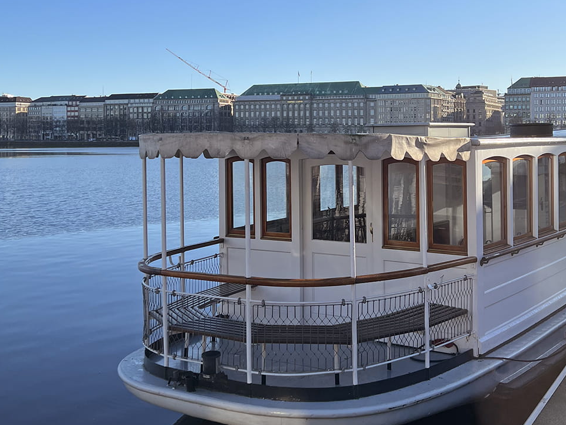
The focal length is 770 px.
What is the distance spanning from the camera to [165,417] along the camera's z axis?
10324mm

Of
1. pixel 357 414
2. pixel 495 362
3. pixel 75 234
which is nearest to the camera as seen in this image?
pixel 357 414

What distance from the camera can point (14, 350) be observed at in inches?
524

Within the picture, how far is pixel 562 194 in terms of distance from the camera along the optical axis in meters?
10.6

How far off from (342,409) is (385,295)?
1.74m

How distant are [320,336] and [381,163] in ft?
7.20

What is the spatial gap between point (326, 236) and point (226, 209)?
1383 mm

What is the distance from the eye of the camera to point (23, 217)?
3614cm

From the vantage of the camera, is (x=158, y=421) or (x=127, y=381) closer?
(x=127, y=381)

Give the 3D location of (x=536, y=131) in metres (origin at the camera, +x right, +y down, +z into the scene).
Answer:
(3.61, -1.16, 11.04)

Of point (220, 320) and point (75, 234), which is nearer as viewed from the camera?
point (220, 320)

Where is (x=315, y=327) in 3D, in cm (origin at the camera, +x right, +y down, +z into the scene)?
(33, 116, 770)

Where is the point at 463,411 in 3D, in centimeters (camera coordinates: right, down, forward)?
(211, 233, 903)

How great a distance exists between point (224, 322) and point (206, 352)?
553 millimetres

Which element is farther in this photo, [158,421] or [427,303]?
[158,421]

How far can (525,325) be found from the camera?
9426mm

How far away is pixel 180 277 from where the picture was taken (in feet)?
24.3

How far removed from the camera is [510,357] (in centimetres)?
859

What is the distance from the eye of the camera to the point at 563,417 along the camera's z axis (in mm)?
7357

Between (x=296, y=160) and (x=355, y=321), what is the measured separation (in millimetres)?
2347

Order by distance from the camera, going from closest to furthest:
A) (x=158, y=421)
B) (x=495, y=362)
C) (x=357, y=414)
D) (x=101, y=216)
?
(x=357, y=414) < (x=495, y=362) < (x=158, y=421) < (x=101, y=216)

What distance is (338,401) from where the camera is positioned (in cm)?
713

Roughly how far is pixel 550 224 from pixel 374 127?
2.72m
